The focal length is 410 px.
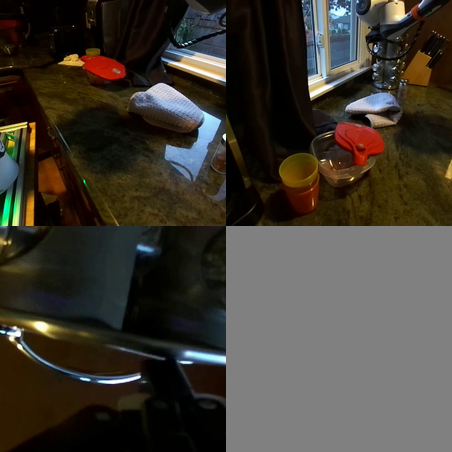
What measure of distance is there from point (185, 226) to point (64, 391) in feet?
0.93

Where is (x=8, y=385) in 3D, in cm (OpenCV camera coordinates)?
(-10.9, 4.8, 41.8)

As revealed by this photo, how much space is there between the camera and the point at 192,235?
175mm

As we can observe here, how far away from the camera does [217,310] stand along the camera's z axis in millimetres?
178

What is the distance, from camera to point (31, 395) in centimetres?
42.3

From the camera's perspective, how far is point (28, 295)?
14.7 centimetres

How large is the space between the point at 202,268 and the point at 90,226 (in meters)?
0.05

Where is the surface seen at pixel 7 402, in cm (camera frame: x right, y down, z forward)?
(-11.1, 6.7, 42.0)

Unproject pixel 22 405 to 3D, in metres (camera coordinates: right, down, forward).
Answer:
(-0.095, 0.070, 0.423)

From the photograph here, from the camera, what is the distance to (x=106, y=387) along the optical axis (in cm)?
43.3

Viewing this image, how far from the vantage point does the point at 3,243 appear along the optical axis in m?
0.14

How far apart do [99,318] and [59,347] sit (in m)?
0.27

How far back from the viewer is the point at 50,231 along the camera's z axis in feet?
0.48

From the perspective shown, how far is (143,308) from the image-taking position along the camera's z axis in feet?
0.58

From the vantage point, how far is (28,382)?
0.42m
